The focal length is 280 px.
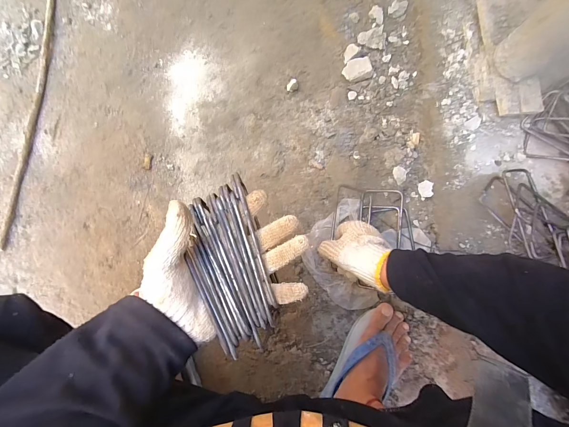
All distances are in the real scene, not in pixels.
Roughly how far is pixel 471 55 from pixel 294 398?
60.9 centimetres

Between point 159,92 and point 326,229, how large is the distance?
0.40 meters

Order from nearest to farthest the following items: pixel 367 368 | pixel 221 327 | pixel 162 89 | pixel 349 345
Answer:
pixel 221 327
pixel 367 368
pixel 349 345
pixel 162 89

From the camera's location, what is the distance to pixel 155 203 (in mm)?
522

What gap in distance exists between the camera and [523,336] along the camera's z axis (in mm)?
232

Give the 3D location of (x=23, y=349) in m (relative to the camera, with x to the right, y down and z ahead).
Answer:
(-0.247, 0.128, 0.269)

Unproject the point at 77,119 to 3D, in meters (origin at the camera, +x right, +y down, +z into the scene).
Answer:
(-0.382, -0.174, 0.526)

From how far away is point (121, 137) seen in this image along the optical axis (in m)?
0.53

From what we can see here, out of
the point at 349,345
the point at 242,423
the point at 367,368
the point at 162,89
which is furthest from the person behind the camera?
the point at 162,89

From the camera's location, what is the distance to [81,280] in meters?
0.51

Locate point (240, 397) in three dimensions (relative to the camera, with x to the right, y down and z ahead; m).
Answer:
(-0.047, 0.199, 0.309)

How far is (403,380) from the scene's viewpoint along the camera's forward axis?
0.49 m

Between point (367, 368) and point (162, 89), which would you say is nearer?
point (367, 368)

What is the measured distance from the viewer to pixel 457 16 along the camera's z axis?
509mm

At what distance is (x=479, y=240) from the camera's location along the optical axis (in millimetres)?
472

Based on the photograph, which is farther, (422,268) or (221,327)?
(422,268)

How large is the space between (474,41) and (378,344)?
540 millimetres

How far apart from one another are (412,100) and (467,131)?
0.377 feet

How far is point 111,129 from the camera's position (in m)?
0.53

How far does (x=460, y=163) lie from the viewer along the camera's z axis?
49.1cm

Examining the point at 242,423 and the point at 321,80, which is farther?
the point at 321,80

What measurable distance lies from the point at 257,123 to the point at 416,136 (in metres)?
0.30

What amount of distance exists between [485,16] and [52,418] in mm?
737
